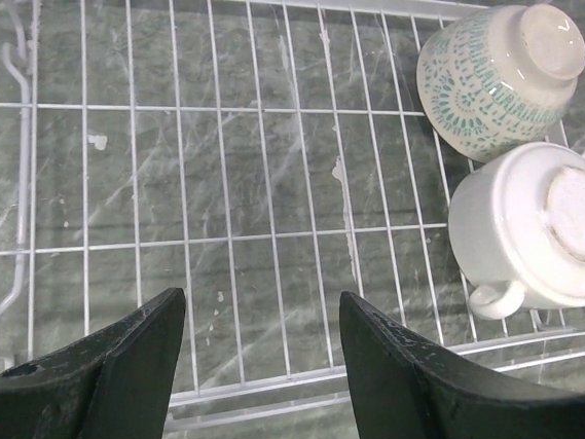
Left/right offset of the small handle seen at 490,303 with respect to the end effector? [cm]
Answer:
It comes to 13 centimeters right.
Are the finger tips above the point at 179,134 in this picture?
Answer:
No.
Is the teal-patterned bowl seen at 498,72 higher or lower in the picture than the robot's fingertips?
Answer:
In the picture, the teal-patterned bowl seen at 498,72 appears higher than the robot's fingertips.
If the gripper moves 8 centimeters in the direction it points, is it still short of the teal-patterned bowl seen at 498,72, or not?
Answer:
Yes
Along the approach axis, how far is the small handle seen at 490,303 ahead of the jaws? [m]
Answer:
Still 0.05 meters.
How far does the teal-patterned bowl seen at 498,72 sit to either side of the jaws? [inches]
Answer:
I'd say 6 inches right.
